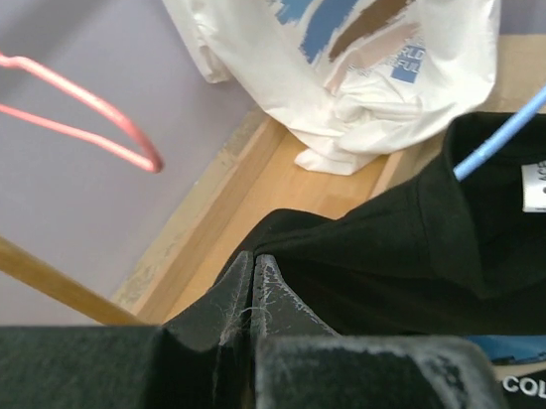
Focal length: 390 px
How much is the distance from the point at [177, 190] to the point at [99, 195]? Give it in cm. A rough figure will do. 13 cm
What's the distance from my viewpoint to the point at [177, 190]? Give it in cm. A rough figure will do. 65 cm
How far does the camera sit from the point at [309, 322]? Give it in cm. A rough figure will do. 8 cm
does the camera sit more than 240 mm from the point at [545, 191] no
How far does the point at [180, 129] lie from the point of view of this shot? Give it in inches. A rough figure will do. 25 in
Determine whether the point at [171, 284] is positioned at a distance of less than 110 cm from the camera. yes
